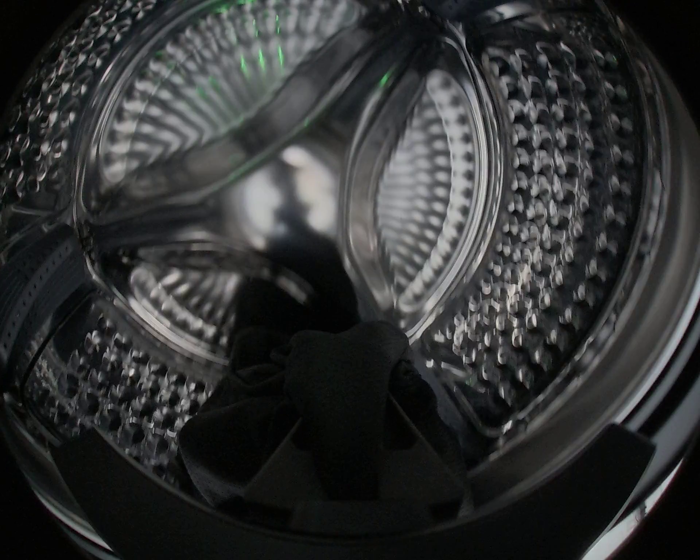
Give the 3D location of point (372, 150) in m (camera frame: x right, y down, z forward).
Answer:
(0.017, -0.097, 0.125)

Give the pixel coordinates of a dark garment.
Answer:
(327, 423)

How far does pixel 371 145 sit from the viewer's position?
0.123m

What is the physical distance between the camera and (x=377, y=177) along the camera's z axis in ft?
0.454

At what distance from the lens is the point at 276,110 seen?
3.64 inches

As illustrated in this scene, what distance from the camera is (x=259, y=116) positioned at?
9.1 cm

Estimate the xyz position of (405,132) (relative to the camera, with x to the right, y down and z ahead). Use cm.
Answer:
(4.6, -12.1, 12.7)

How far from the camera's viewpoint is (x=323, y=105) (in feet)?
0.322

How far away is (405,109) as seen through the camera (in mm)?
115

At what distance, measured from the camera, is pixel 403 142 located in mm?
133

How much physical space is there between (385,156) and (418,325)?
0.238 m

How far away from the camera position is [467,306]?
9.53 inches
